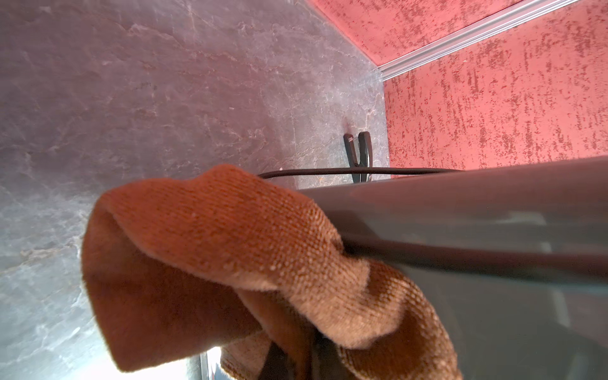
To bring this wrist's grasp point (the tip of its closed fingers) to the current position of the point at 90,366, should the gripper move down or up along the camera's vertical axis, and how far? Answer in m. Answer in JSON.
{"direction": "down", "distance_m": 0.069}

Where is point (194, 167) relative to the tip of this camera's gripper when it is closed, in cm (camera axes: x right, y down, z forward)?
(-10.8, -7.0, 12.1)

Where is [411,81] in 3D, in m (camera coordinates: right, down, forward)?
(0.338, -0.309, 0.656)

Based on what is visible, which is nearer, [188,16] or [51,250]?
[51,250]

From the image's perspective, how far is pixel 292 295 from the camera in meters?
0.06

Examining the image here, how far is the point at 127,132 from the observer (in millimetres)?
177

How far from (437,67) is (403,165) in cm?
27.3

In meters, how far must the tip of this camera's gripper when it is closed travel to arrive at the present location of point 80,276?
0.17

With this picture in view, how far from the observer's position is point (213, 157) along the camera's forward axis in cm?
23.1

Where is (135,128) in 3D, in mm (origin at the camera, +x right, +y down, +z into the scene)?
(-141, -48, 182)

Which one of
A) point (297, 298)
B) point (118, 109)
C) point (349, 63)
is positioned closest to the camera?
point (297, 298)

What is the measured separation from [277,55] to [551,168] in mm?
329

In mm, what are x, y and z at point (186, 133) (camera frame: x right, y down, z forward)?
(-115, -52, 212)

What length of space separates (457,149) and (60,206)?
0.75m

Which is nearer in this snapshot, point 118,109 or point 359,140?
point 118,109

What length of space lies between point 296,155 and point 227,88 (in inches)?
5.12

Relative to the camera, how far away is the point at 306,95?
362mm

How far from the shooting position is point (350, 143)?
0.45m

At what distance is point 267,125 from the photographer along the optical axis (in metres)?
0.29

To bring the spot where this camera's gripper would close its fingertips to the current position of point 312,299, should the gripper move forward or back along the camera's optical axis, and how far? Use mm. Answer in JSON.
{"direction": "back", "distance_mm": 35}

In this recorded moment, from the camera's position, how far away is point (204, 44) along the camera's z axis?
0.763 ft

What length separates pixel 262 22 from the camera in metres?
0.30

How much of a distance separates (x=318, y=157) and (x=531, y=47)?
1.867 ft

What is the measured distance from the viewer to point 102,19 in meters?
0.17

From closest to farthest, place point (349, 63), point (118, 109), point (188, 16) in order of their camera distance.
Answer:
point (118, 109)
point (188, 16)
point (349, 63)

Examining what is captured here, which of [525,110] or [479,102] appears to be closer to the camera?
[525,110]

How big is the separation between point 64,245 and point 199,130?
13.3 centimetres
